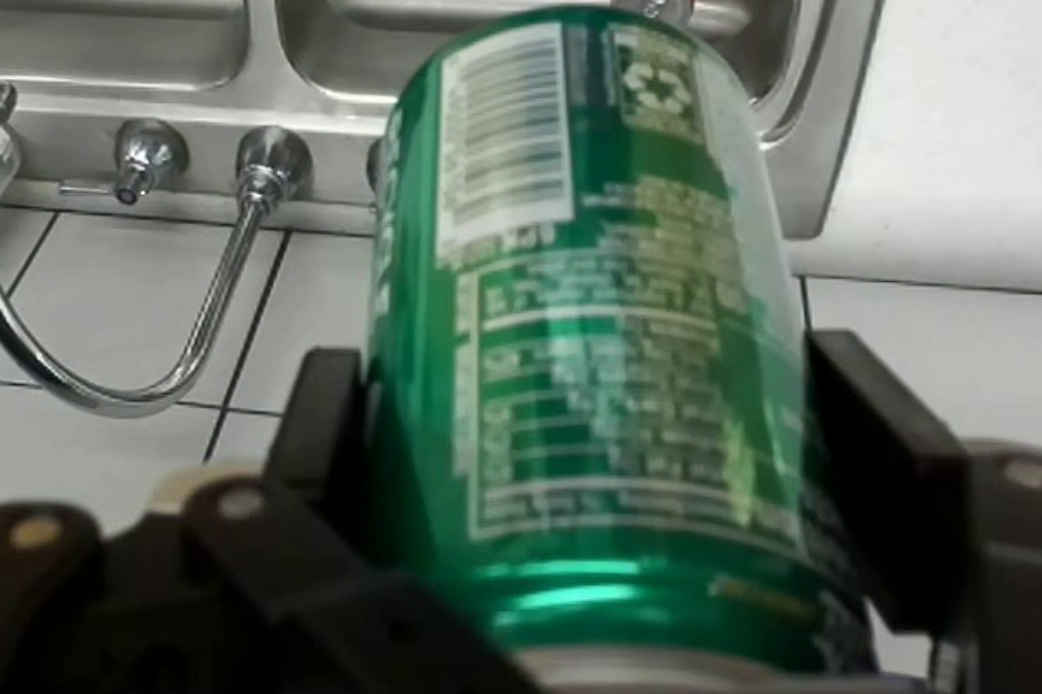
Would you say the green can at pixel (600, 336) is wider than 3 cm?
Yes
